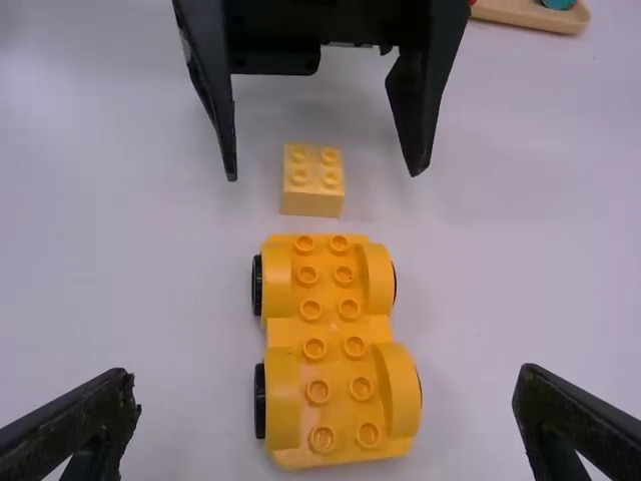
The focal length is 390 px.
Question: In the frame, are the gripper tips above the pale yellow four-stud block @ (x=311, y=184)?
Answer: No.

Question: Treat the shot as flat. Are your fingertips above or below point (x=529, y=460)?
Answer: Above.

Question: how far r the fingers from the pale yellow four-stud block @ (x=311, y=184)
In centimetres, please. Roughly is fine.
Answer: About 13 cm.

